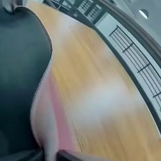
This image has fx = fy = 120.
Q1. What depth does the camera see point (127, 90) at?
A1. 43 cm

Q2. the depth at point (115, 51)?
A2. 82 cm

Q3. Find how much deeper point (117, 54) is than point (15, 2) in this image.
A3. 62 cm

Q4. what is distance of point (149, 138) to the camera
A4. 35 cm

Q5. Tell me the distance from the viewpoint to point (32, 6).
A5. 34 cm

Q6. Compute the depth of point (139, 125) in camera coordinates.
A6. 34 cm

